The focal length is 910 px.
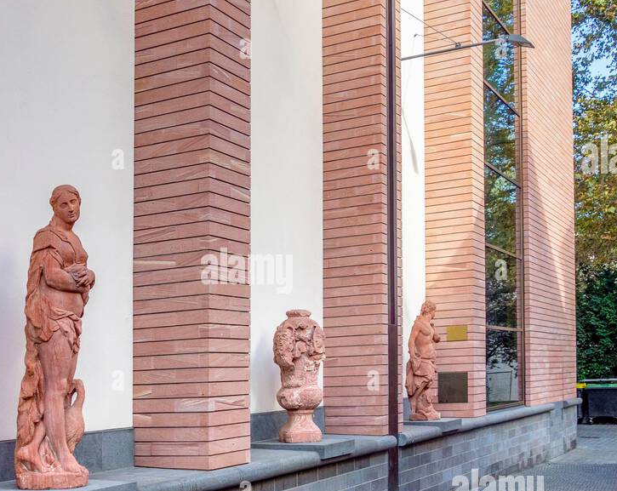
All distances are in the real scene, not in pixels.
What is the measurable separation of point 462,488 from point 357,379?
294 cm

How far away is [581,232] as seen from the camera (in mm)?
23008

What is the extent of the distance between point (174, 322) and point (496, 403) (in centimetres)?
879

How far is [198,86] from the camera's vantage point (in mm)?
7056

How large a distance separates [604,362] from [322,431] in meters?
19.5

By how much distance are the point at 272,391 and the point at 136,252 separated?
2546 millimetres

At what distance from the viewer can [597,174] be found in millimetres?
22669

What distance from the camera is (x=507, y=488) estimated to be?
12930 mm

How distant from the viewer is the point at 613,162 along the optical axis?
21.9m

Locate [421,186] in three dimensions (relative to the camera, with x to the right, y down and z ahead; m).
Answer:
(1.62, -0.84, 13.40)

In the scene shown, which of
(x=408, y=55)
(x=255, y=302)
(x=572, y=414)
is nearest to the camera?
(x=255, y=302)

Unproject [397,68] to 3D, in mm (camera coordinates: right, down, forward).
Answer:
(1031, -2055, 10918)

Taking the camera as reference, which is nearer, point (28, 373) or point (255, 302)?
point (28, 373)

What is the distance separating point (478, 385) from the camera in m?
12.9

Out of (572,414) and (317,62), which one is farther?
(572,414)

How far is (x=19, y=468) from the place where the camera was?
5.22 metres

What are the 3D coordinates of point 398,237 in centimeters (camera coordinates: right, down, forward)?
(109, -9, 1128)

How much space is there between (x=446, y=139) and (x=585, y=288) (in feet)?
54.5

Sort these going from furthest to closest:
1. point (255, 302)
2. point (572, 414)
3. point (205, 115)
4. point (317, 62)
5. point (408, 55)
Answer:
point (572, 414) > point (408, 55) > point (317, 62) > point (255, 302) > point (205, 115)

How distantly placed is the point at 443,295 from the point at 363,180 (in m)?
3.60

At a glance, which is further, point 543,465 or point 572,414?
point 572,414

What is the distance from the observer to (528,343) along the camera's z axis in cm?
1604

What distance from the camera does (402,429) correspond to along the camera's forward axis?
34.8 feet
